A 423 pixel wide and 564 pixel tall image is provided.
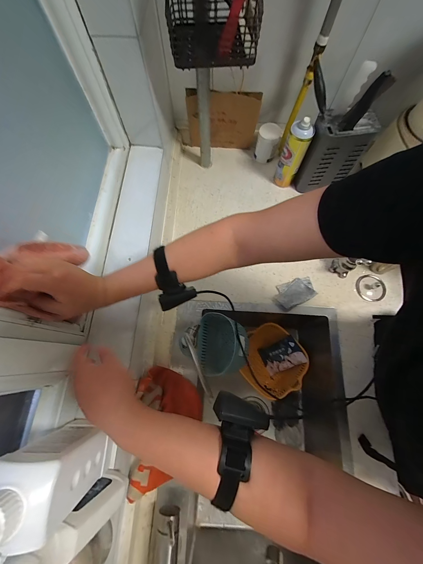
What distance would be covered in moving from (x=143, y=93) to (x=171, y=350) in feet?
1.99

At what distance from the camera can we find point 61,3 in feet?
1.19

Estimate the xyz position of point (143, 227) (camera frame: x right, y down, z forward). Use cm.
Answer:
(-16.5, -13.2, 57.6)

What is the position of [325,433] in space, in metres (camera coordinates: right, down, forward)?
(0.351, 0.467, 0.727)

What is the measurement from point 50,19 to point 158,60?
274 mm

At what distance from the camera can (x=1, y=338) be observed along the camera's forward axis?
0.938 ft

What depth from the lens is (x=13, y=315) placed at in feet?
1.02

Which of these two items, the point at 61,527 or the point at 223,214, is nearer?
the point at 61,527

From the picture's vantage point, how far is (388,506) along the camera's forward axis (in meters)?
0.22

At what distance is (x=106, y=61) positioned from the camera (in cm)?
45.9

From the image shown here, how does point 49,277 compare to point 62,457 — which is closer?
point 62,457

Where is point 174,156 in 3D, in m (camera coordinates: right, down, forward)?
(-0.118, -0.402, 0.755)

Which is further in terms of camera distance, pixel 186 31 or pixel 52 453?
pixel 186 31

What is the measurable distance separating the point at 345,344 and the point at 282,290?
0.715 feet

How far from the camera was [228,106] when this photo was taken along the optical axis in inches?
25.69

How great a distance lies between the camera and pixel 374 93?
515 millimetres

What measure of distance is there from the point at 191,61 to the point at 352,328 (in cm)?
72.0

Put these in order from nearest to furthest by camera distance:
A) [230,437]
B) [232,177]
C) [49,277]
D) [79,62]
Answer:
[230,437], [49,277], [79,62], [232,177]

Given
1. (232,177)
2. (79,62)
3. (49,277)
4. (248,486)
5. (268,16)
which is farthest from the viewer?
(232,177)

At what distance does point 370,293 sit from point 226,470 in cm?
62.8

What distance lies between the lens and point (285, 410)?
738mm

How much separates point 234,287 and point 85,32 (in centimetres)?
59.7

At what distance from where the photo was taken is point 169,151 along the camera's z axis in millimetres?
729
